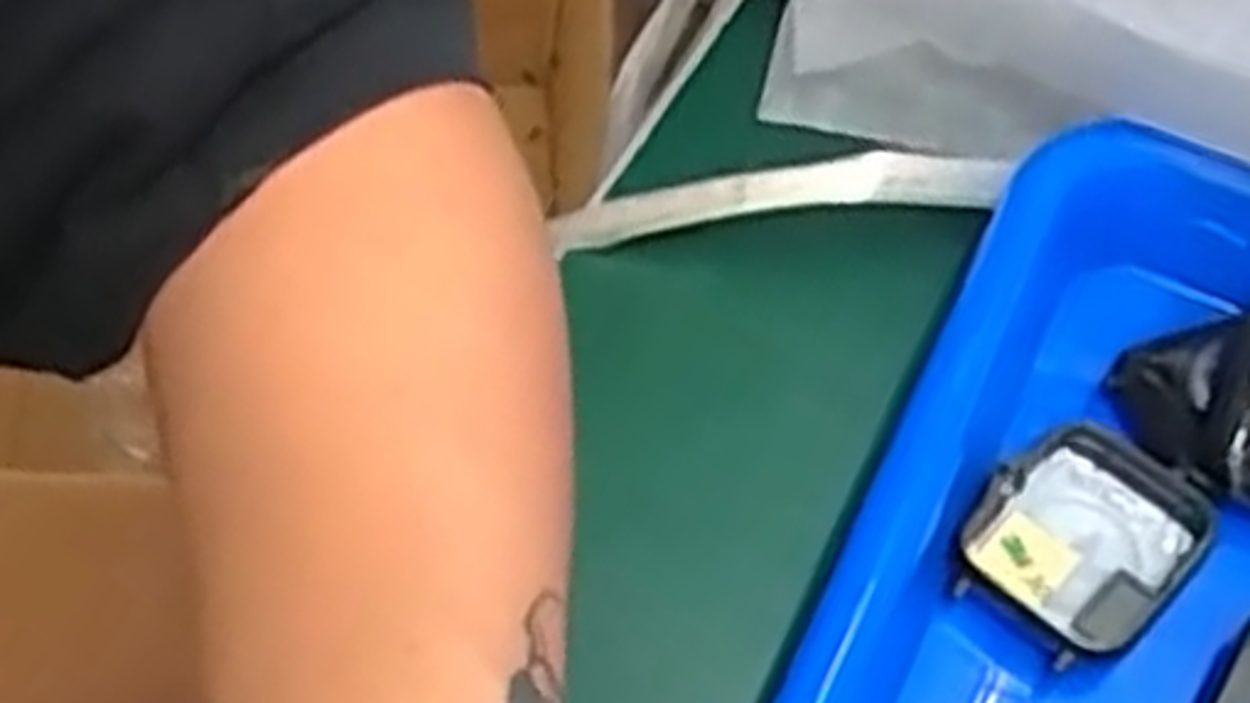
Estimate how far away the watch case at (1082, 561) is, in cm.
32.3
